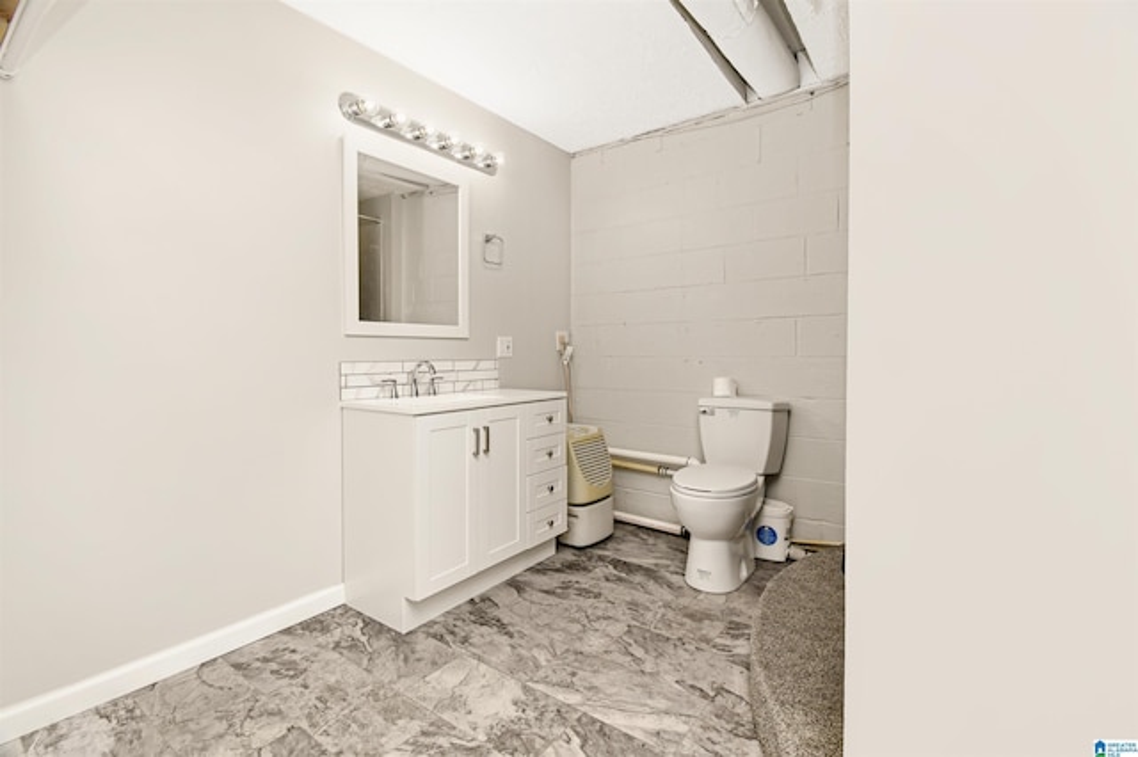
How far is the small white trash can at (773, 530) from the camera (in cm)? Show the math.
Endpoints: (776, 499), (769, 561)
Actual size ≈ 31.2 cm
Size in pixels = √((776 − 769)² + (561 − 499)²) = 62 px
Focal length ≈ 530 px
Depth = focal length × actual size ÷ size in pixels = 530 × 31.2 ÷ 62 = 266.7 cm
